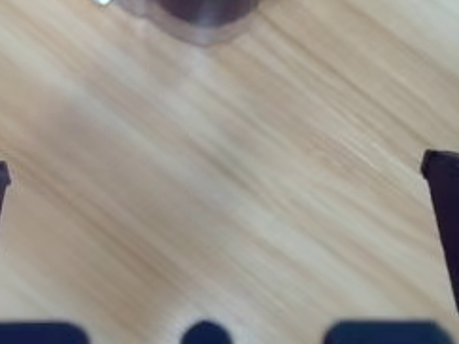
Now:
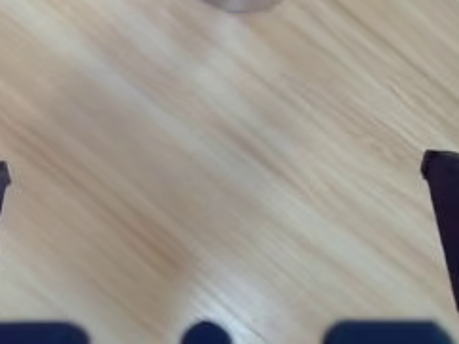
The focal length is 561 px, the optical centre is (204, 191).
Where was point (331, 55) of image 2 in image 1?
[285, 81]
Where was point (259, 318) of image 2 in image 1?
[234, 321]
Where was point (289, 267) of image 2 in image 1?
[254, 268]
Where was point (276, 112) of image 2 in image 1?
[238, 131]
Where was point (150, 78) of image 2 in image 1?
[126, 104]
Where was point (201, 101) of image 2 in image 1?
[171, 123]
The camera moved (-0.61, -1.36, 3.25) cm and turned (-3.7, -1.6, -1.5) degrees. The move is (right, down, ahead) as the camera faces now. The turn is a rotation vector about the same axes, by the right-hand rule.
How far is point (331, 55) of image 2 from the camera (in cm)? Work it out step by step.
Match in image 1: (285, 81)
Lens distortion: small
Corrected for the turn = (285, 81) rotated by (3.7, 1.6, 1.5) degrees = (306, 45)
Parallax in x = 306 - 331 = -25 px
Pixels from centre = 306 - 204 = 102 px
Depth = (focal length · move right - pixels from centre · move ahead) / parallax = (561 · (-0.61) - 102 · 3.25) / (-25) = (-342.21 - 331.5) / (-25) = -673.71 / (-25) = 26.9 cm
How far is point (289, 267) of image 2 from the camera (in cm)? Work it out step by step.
Match in image 1: (254, 268)
Lens distortion: small
Corrected for the turn = (254, 268) rotated by (3.7, 1.6, 1.5) degrees = (268, 233)
Parallax in y = 233 - 267 = -34 px
Pixels from centre = 233 - 191 = 42 px
Depth = (focal length · move down - pixels from centre · move ahead) / parallax = (561 · (-1.36) - 42 · 3.25) / (-34) = (-762.96 - 136.5) / (-34) = -899.46 / (-34) = 26.5 cm
